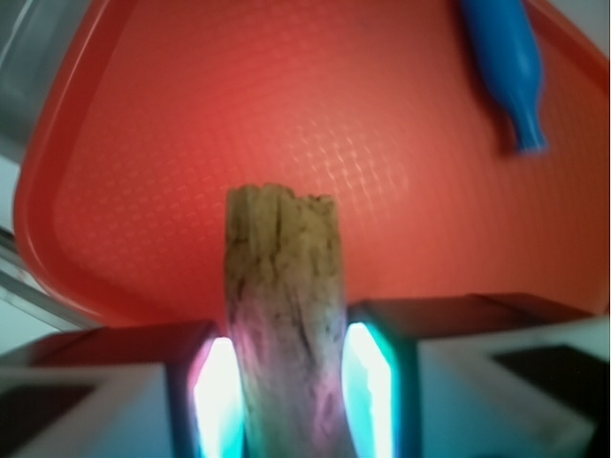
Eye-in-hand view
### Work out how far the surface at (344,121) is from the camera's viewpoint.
17.7 cm

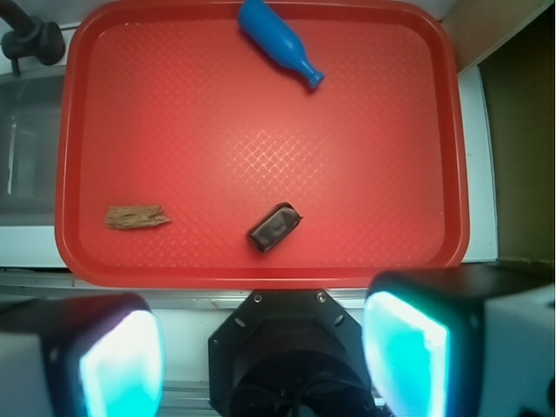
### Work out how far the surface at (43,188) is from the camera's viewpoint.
28.8 cm

